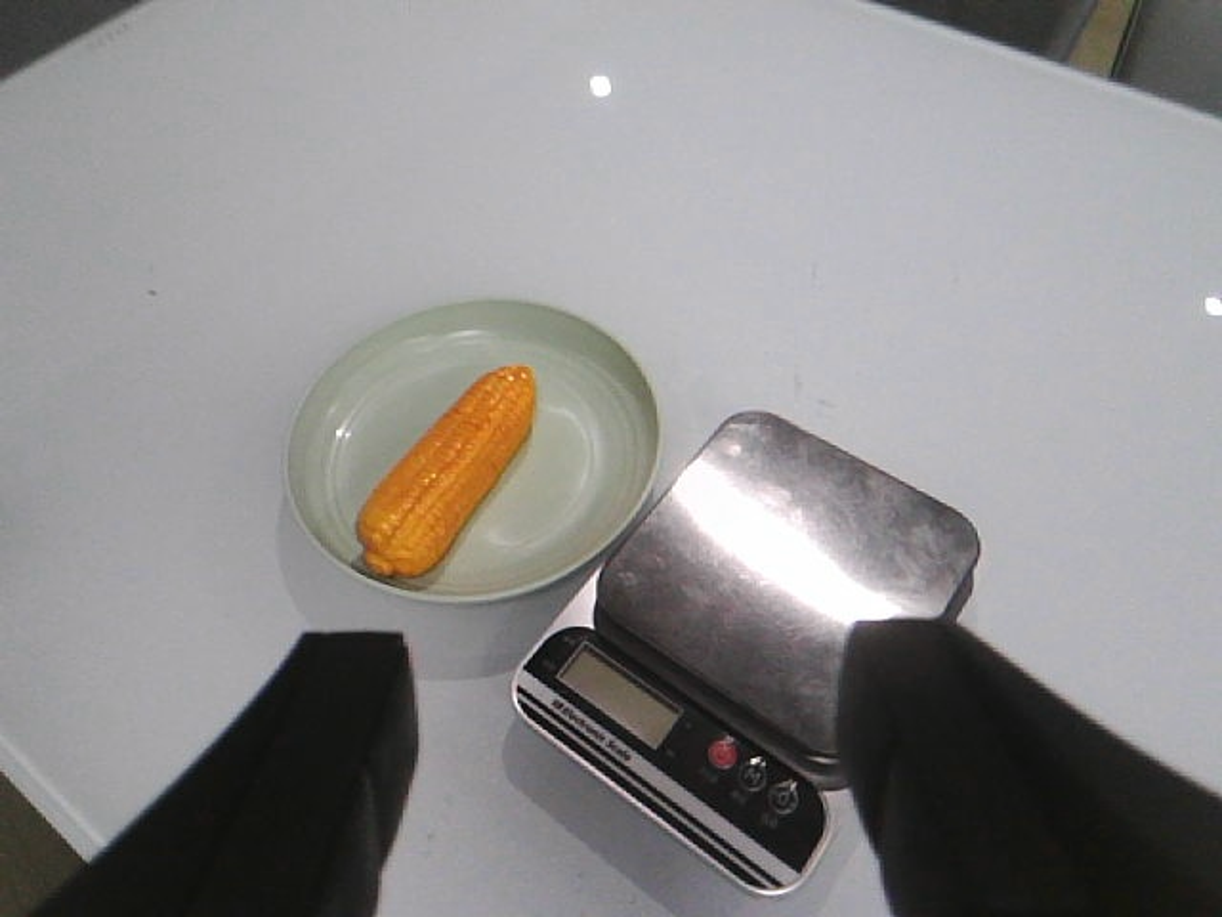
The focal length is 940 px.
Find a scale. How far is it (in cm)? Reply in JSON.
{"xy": [684, 677], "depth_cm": 40.6}
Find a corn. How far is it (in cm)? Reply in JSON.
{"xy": [426, 497], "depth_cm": 44.6}
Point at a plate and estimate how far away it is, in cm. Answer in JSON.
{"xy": [579, 482], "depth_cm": 49.6}
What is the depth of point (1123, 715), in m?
0.421
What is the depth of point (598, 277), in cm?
60.5
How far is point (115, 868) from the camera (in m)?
0.074
